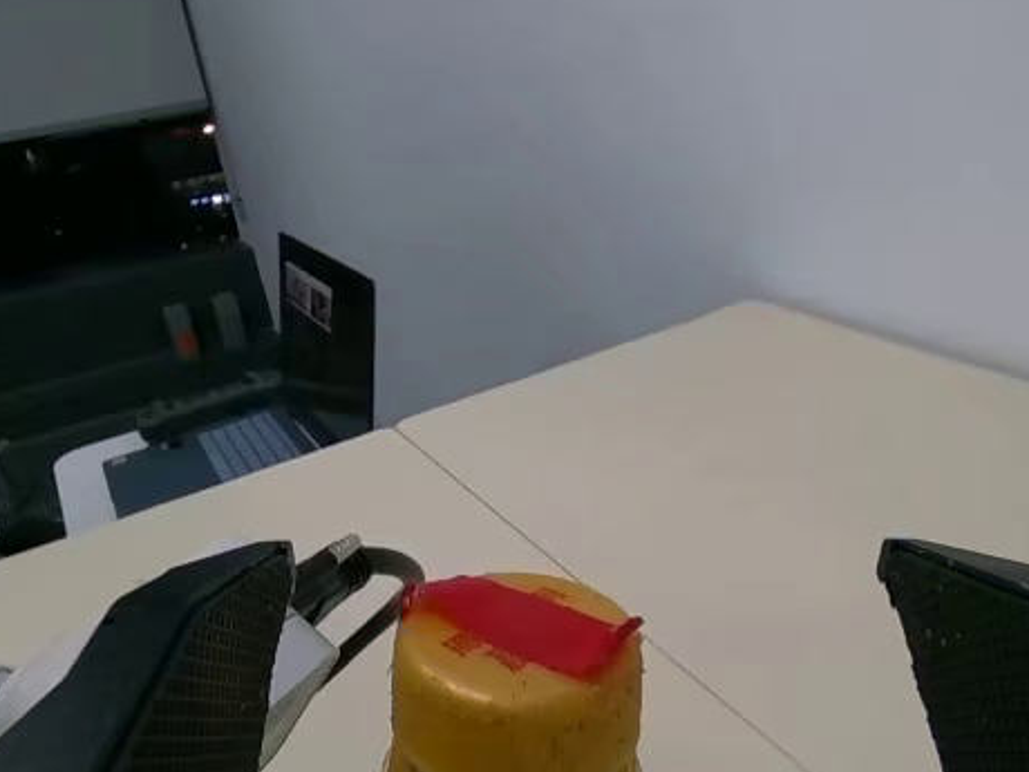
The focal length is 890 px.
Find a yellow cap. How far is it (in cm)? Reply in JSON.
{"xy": [517, 737], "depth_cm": 8.2}
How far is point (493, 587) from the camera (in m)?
0.097
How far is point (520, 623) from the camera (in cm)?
9.1
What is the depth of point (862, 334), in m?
0.728
